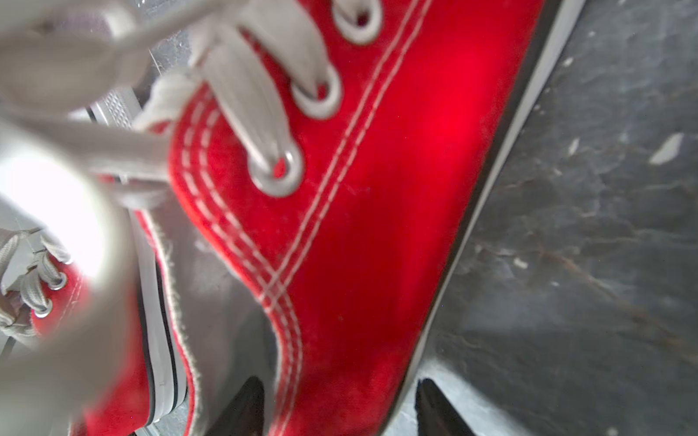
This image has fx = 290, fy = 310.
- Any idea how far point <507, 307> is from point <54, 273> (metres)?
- 0.240 metres.
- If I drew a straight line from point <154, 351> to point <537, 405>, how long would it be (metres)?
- 0.226 metres.
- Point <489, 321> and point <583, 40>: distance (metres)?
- 0.079 metres.
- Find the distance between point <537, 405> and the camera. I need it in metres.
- 0.092 metres.
